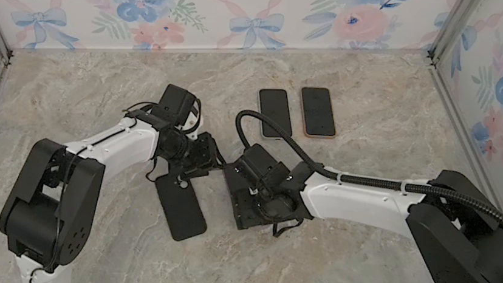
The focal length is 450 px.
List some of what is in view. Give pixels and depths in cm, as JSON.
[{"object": "blue phone black screen", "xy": [275, 110], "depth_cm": 110.3}, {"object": "black phone", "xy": [318, 121], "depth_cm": 108.6}]
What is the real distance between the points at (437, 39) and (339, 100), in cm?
35.4
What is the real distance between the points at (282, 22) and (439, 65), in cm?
47.3
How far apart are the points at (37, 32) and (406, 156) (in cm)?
97.8
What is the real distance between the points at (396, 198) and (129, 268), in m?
0.538
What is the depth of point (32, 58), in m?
1.230
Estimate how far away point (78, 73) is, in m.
1.191
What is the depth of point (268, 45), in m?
1.264
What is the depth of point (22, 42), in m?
1.251
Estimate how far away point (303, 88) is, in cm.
115.1
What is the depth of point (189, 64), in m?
1.212
